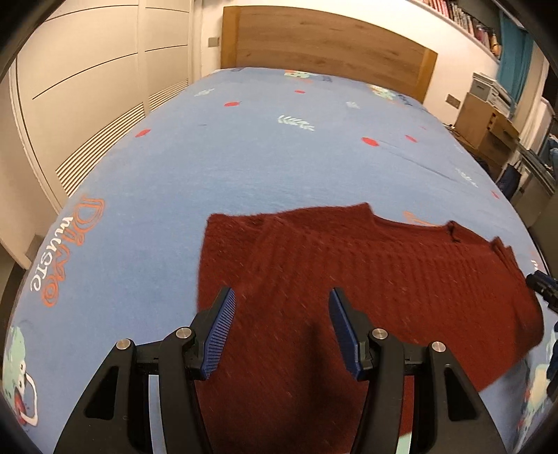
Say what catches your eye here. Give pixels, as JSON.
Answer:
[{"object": "wooden headboard", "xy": [328, 45]}, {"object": "dark red sweater", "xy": [349, 272]}, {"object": "blue bedsheet", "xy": [265, 157]}]

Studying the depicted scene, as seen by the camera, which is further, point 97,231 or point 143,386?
point 97,231

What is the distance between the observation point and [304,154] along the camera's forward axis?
1.326 ft

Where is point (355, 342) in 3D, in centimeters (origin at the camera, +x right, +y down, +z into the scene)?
(3.1, 4.2, 7.5)

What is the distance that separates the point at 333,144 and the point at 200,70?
1535 millimetres

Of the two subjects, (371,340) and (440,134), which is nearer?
(371,340)

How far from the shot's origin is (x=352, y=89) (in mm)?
932

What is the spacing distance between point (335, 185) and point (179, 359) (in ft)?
1.126

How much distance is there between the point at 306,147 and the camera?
42.2cm

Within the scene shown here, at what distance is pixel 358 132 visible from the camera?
531 millimetres

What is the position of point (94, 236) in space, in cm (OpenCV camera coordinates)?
(-20.9, 0.1, 17.7)

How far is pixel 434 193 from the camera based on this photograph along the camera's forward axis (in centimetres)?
39.7

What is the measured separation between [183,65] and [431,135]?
60.03 inches

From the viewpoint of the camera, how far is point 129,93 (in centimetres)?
63.9

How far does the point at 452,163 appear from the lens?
21.75 inches

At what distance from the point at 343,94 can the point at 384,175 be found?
673 mm

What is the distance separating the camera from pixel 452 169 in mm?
513
